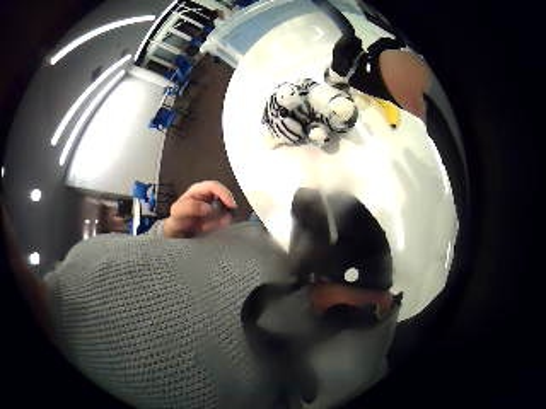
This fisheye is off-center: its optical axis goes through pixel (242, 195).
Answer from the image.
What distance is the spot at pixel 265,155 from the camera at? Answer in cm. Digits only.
25.0
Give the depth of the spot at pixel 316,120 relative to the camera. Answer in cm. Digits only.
16.3
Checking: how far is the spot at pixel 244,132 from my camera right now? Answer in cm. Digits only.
30.1
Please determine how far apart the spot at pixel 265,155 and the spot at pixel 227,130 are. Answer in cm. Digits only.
16.7
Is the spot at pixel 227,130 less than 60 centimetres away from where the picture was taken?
Yes
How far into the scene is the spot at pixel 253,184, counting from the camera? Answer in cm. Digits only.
25.7
